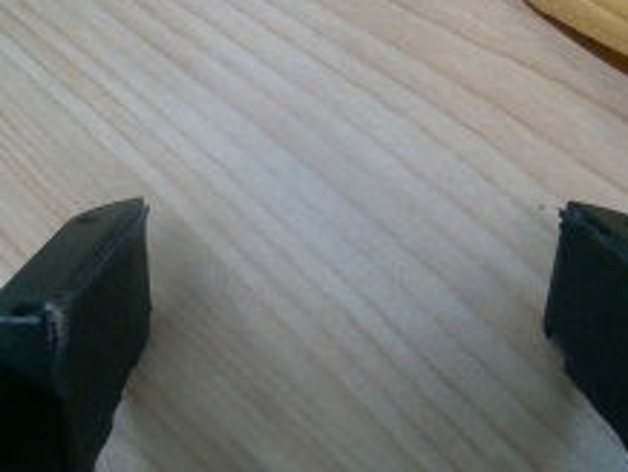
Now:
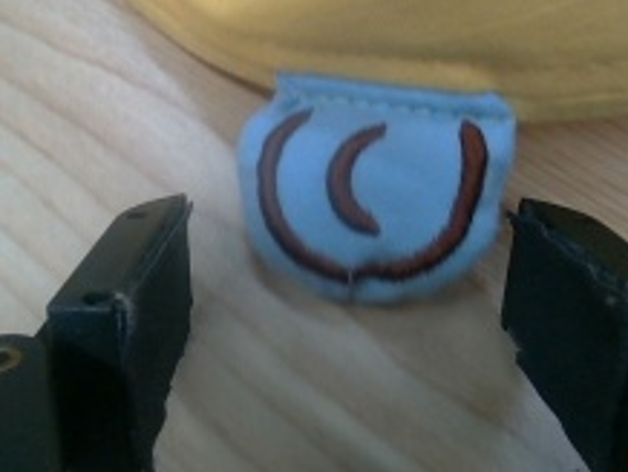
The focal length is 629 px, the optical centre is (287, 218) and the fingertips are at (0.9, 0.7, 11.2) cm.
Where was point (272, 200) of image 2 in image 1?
out of view
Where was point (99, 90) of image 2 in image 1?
[515, 80]
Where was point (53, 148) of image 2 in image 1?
[484, 128]
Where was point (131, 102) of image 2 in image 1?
[549, 94]
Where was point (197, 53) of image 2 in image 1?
out of view
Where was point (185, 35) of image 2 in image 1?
out of view
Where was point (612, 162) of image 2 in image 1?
out of view
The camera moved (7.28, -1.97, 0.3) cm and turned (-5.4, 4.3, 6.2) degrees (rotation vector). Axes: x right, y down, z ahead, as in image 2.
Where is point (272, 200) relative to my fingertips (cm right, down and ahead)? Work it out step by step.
In image 1: out of view, so can't triangulate
Depth by eye ~ 10.3 cm
Right of the camera = (x - centre x) * depth / focal length = (272 - 287) * 10.3 / 629 = -0.2 cm
Down from the camera = (y - centre y) * depth / focal length = (200 - 218) * 10.3 / 629 = -0.3 cm
Offset = (right, down, depth) - fingertips = (-0.2, -0.3, 10.3) - (0.9, 0.7, 11.2) = (-1.1, -1.0, -0.9) cm
Between the fingers? maybe
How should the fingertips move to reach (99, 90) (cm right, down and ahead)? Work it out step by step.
In image 1: (515, 80)
Lens distortion: small
With the camera's turn undone = (515, 80) rotated by (5.4, -4.3, -6.2) degrees = (449, -1)
Disparity in x = 449 - 99 = 350 px
Pixels from centre = 449 - 287 = 162 px
Depth = (focal length * move right - pixels from centre * move ahead) / disparity = (629 * 7.28 - 162 * 0.3) / 350 = (4579.12 - 48.6) / 350 = 4530.52 / 350 = 12.9 cm
Right of the camera = (x - centre x) * depth / focal length = (99 - 287) * 12.9 / 629 = -3.9 cm
Down from the camera = (y - centre y) * depth / focal length = (90 - 218) * 12.9 / 629 = -2.6 cm
Offset = (right, down, depth) - fingertips = (-3.9, -2.6, 12.9) - (0.9, 0.7, 11.2) = (-4.8, -3.3, 1.7) cm
Between the fingers? no
